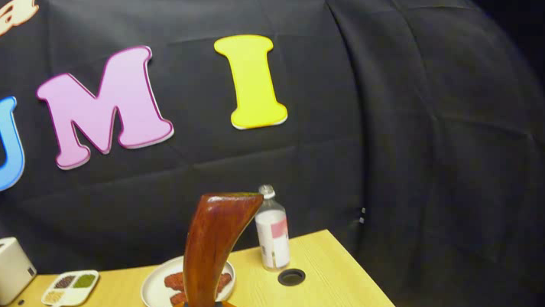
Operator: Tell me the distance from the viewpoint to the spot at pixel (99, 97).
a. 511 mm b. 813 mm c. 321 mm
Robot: a
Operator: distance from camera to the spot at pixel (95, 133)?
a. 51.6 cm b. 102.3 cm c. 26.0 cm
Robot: a
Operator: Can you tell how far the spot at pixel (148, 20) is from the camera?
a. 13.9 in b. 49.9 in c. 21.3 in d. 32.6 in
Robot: c
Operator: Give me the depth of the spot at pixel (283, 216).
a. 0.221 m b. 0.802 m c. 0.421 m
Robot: c
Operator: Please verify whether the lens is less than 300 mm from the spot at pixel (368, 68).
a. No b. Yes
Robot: a
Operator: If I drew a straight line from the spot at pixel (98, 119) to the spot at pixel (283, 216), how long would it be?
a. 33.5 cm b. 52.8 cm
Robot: b
